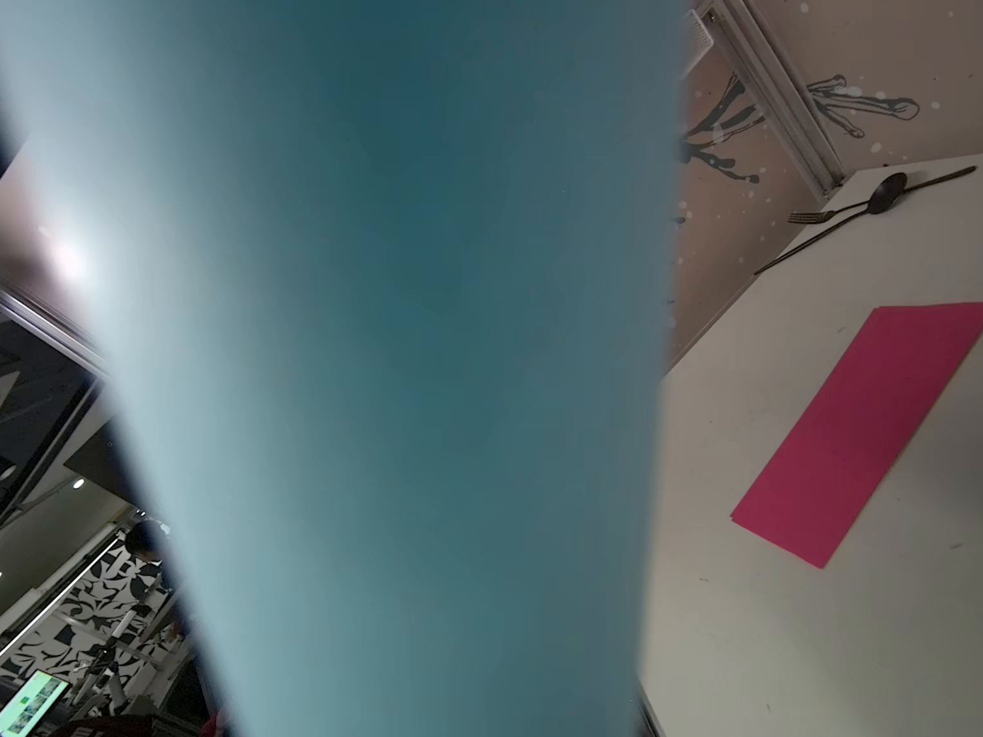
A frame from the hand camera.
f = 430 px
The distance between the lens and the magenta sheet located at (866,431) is 43.7cm.
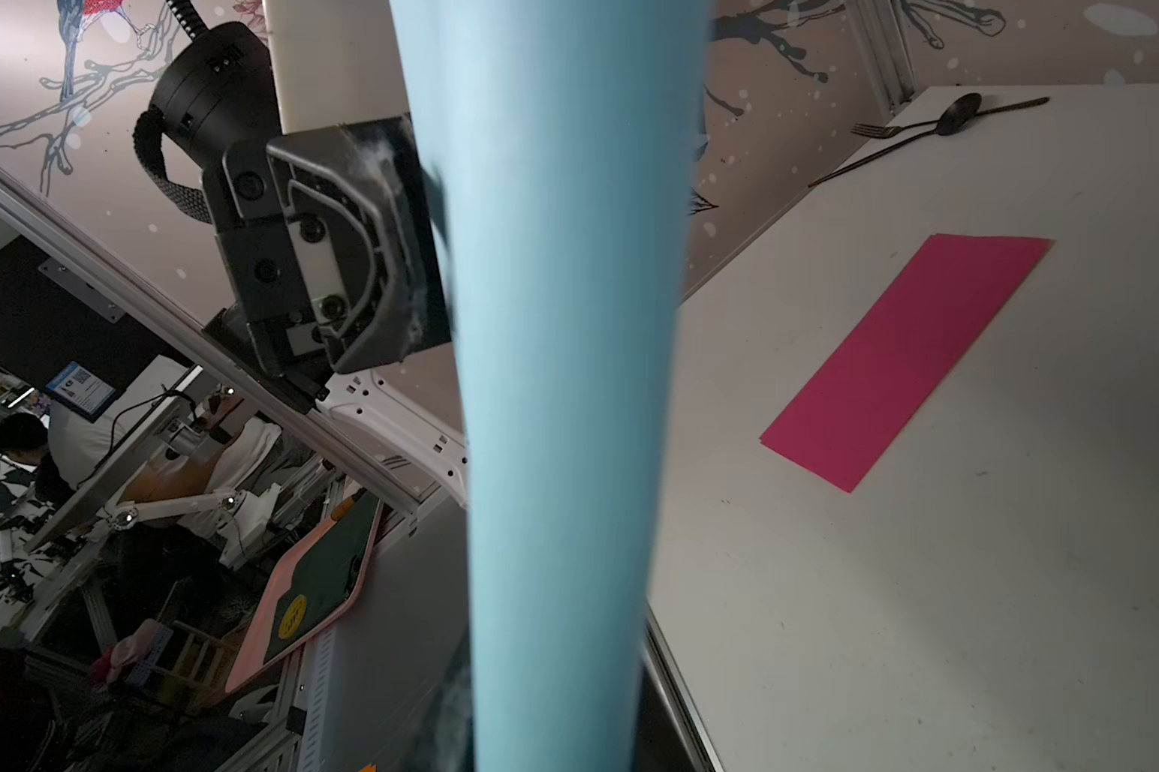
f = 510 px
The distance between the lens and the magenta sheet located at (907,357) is 49.0cm.
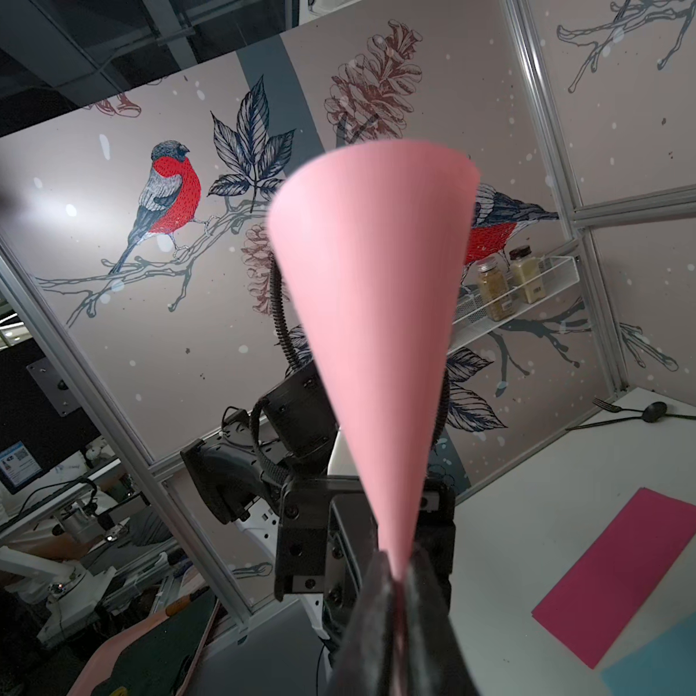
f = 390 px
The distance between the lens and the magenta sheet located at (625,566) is 59.5cm.
